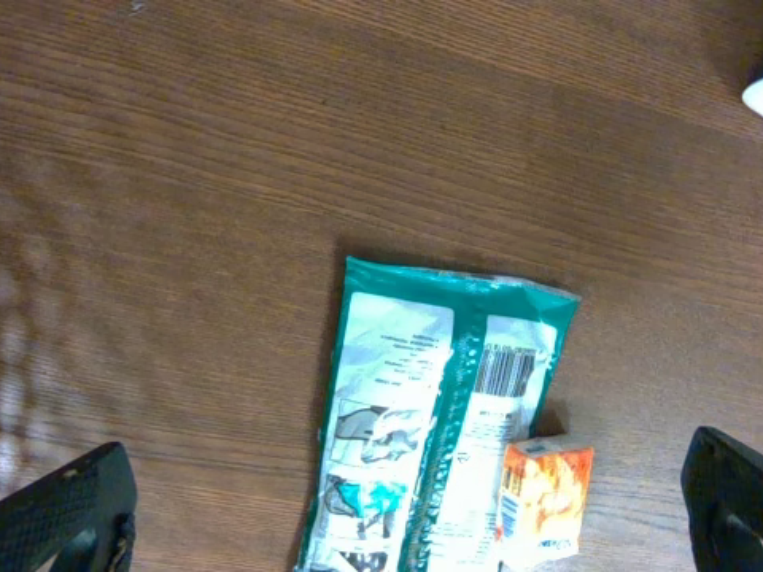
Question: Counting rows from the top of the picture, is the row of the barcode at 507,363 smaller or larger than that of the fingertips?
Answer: Smaller

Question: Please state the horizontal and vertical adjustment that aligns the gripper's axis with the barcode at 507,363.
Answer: 6.5 cm to the right and 10.3 cm down

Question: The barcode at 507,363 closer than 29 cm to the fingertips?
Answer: Yes

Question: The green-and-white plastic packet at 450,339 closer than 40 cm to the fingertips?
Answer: Yes

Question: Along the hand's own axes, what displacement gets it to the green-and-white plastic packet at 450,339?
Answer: 3.0 cm to the right, 8.5 cm down and 18.4 cm forward

